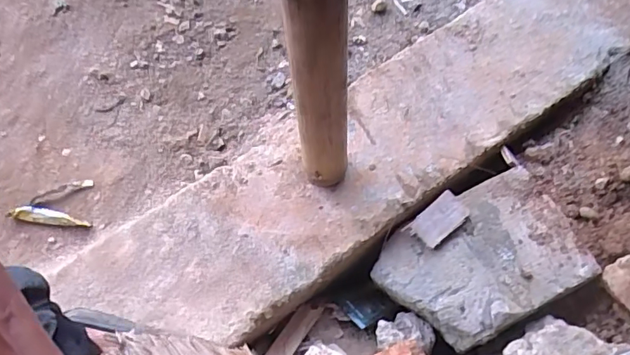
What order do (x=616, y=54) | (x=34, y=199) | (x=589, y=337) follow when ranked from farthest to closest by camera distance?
1. (x=616, y=54)
2. (x=34, y=199)
3. (x=589, y=337)

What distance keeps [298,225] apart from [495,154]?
0.34 meters

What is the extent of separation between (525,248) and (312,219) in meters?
0.32

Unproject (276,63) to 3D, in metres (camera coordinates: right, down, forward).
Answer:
(-0.074, -0.215, 0.959)

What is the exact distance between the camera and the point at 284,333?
752 millimetres

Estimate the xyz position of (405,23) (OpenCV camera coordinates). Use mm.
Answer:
(181, -308, 1017)

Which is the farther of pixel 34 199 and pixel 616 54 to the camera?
pixel 616 54

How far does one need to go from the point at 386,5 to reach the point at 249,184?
0.50m

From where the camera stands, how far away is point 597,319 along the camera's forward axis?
30.04 inches

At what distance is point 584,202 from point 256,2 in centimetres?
70.8

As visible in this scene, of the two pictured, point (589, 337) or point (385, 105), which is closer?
point (589, 337)

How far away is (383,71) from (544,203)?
349 millimetres

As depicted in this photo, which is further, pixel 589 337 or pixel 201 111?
pixel 201 111

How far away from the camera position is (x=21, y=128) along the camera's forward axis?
2.874ft

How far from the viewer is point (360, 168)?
0.80 metres

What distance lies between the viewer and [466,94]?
0.87 m

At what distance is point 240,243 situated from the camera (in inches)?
29.13

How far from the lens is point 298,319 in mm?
763

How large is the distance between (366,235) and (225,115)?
1.132 feet

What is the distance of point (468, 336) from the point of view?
0.72 metres

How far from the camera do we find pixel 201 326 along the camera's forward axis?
0.68 metres

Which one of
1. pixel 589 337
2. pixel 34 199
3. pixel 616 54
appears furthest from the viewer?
pixel 616 54

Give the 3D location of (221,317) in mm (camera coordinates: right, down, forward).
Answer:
(-127, 190, 687)
